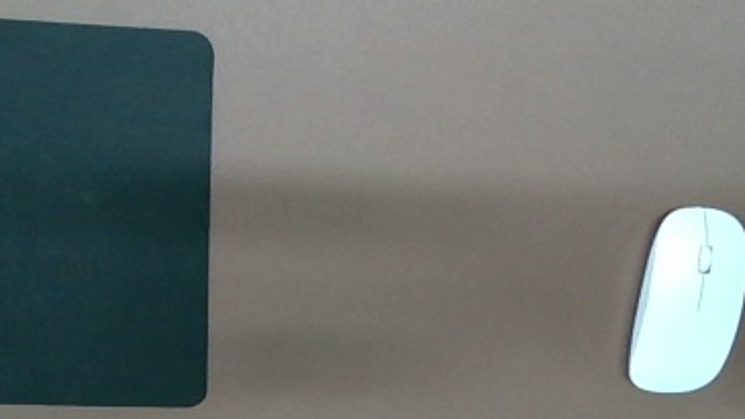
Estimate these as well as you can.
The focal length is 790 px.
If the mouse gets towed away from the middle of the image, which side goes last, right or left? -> Left.
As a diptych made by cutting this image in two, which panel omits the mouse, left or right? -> Left.
